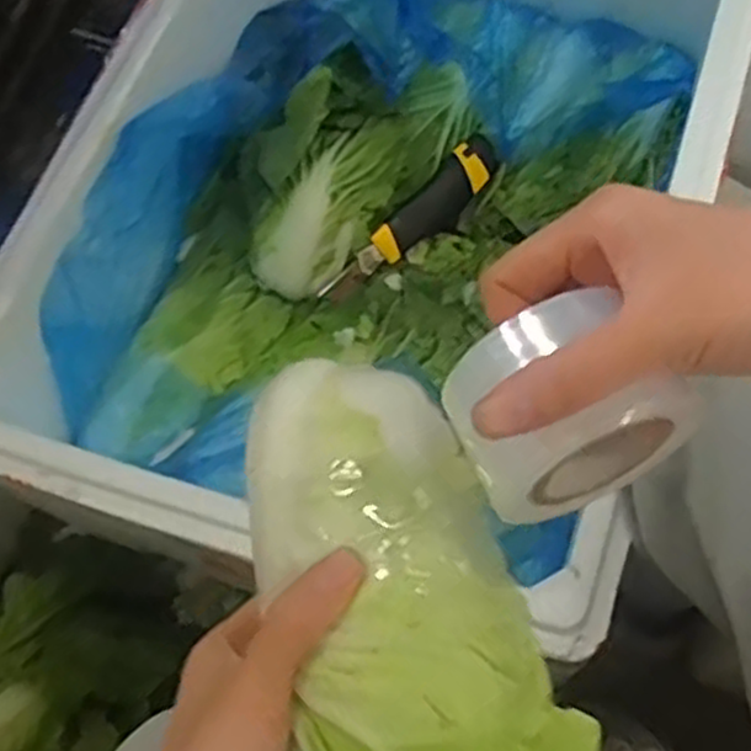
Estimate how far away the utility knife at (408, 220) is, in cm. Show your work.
Edge pixels: (490, 141), (335, 301)
Actual size across the view ≈ 18.9 cm
Size in pixels = √((490 − 335)² + (301 − 141)²) = 223 px
Focal length ≈ 910 px
Distance from the camera = focal length × actual size ÷ size in pixels = 910 × 18.9 ÷ 223 = 77.1 cm
